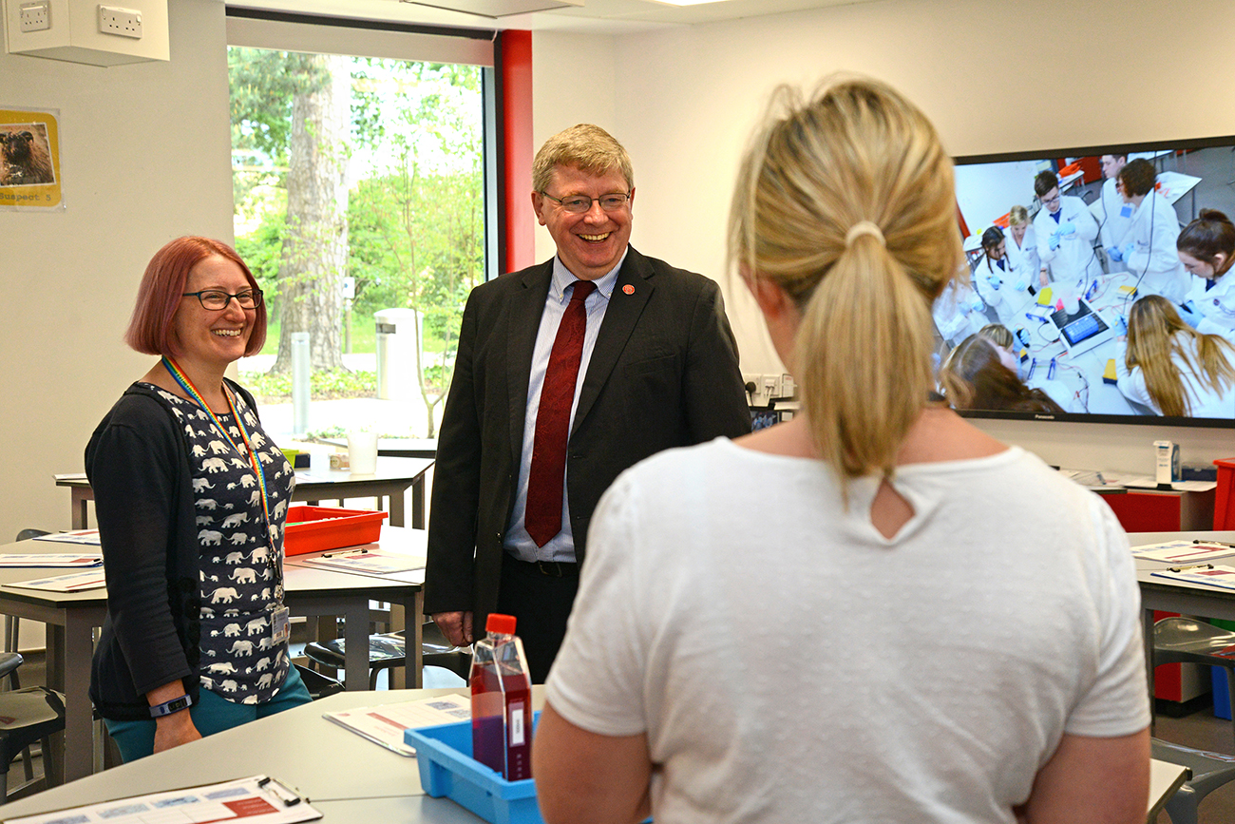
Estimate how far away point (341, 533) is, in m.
3.529
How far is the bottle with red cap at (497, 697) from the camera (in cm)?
145.1
